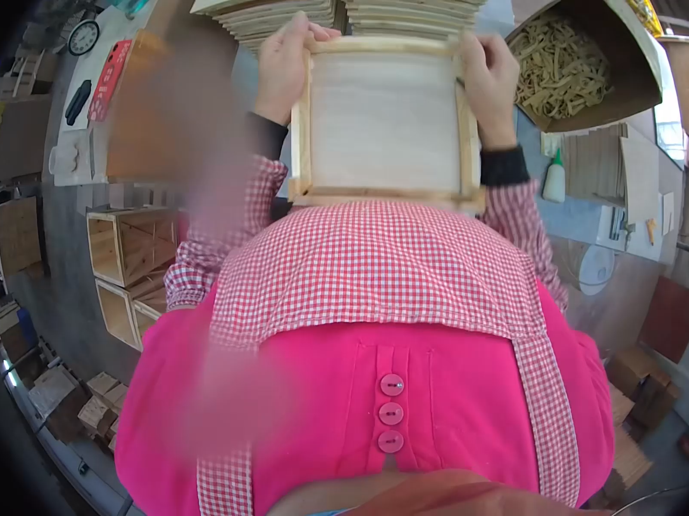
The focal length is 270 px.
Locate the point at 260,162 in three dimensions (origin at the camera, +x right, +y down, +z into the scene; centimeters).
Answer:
(-8.8, -9.8, 25.3)

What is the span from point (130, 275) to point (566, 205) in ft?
4.68

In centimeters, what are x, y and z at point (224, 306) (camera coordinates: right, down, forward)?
(-7.9, 3.3, 16.1)

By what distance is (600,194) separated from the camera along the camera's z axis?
0.39 m

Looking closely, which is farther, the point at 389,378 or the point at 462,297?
the point at 462,297

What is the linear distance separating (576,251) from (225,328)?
4.754 feet

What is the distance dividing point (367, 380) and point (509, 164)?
0.26 meters

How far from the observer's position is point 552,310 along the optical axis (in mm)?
153

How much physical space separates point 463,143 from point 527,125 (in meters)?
0.51

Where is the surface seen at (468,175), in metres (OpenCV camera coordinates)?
(0.132, -0.088, 0.253)

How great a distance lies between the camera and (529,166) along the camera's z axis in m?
0.54

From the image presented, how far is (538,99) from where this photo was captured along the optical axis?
0.45 metres

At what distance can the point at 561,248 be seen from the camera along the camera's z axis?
102.9 centimetres

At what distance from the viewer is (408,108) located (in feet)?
0.83

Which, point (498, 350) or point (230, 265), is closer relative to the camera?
point (498, 350)

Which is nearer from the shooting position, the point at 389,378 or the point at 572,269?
the point at 389,378

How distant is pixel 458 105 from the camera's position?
0.783ft

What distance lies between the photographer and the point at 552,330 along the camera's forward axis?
0.460 ft

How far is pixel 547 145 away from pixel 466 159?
1.750 ft

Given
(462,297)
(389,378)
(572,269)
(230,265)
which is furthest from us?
(572,269)

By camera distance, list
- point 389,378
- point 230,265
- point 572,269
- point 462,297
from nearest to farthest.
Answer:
point 389,378
point 462,297
point 230,265
point 572,269

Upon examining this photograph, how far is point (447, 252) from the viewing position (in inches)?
6.56

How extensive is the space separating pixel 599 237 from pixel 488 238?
2.695 ft
